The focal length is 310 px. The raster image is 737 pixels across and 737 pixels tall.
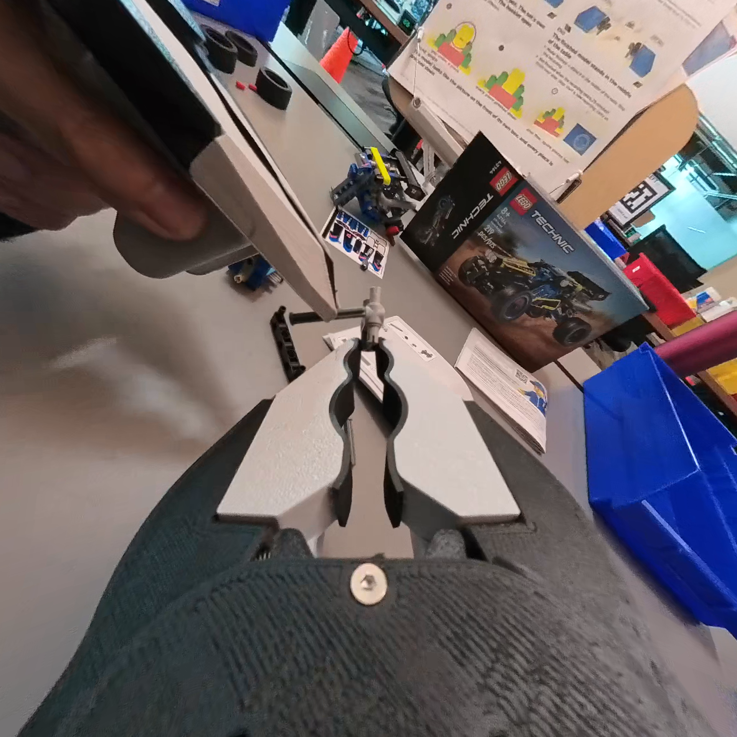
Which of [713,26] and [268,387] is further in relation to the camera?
[713,26]

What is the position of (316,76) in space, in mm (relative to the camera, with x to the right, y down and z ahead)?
(-96, -545, 576)

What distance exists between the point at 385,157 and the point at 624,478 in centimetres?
43.1

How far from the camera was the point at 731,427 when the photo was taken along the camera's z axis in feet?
5.038

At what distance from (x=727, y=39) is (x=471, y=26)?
0.928 ft

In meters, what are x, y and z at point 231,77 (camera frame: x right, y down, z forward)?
(-0.169, -0.359, 0.381)

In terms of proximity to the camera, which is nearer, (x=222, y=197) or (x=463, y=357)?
(x=222, y=197)

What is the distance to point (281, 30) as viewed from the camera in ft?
1.943

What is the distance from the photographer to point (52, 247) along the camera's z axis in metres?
0.166

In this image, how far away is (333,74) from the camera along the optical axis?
2.699 metres

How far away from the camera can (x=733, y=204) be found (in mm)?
4915

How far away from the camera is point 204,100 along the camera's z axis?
8.1 cm

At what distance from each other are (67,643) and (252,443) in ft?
0.346

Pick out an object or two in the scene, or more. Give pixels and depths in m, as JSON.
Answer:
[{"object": "black beam", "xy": [285, 346], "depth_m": 0.210}, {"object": "sticker sheet", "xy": [358, 244], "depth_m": 0.348}, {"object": "connector", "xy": [372, 315], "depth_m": 0.126}]

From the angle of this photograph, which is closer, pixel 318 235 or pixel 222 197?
pixel 222 197

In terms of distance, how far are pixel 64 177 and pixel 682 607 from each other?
598 millimetres

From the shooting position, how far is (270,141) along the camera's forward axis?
1.167 feet

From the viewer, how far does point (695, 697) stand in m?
0.271
